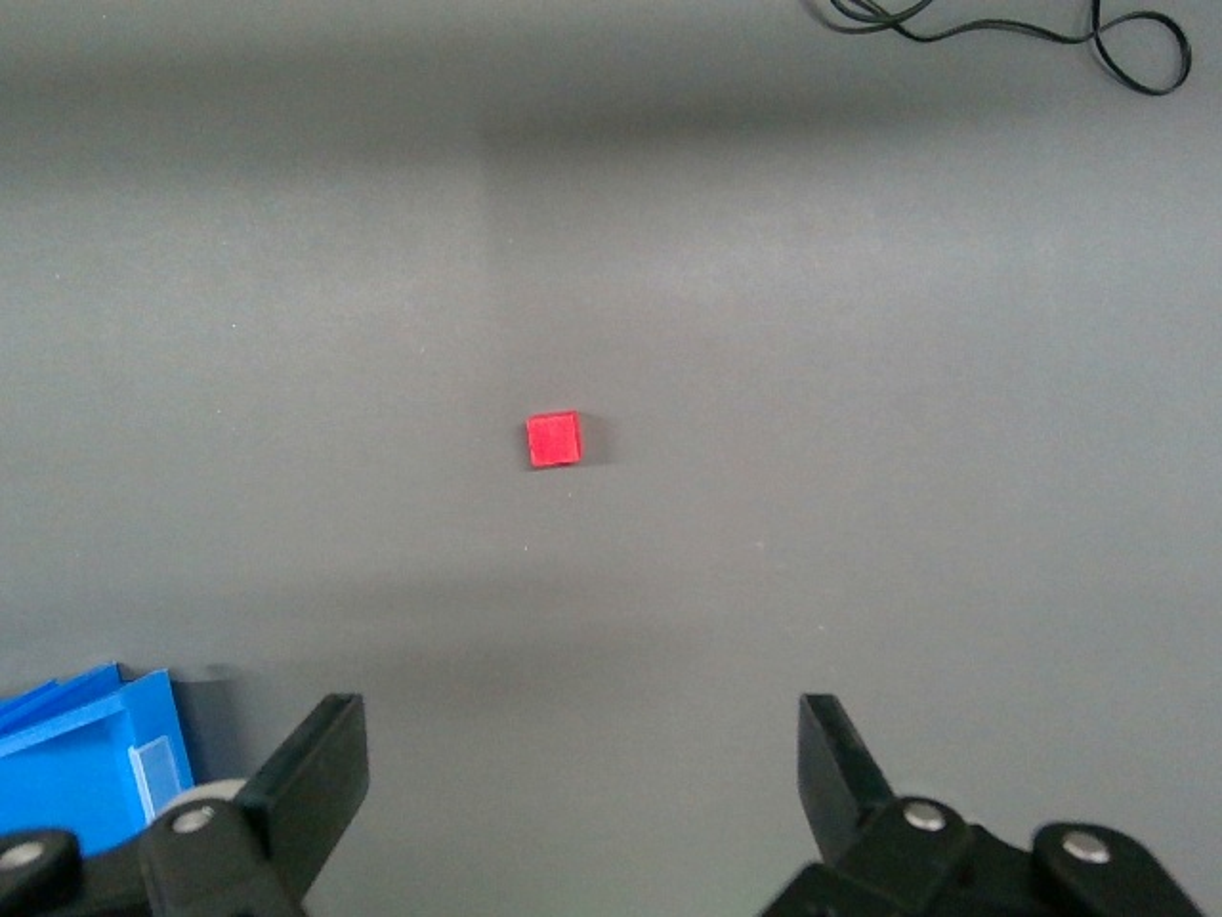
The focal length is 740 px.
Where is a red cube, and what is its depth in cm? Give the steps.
Position in the image: (554, 434)
Edge pixels: (551, 413), (557, 464)
Apparent size = sqrt((557 - 551)**2 + (464 - 413)**2) = 51 px
Real size ~ 4.1 cm
Depth = focal length * real size / apparent size = 740 * 4.1 / 51 = 59.5 cm
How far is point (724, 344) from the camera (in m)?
0.59
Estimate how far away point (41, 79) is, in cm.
57.3
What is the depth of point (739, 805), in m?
0.63
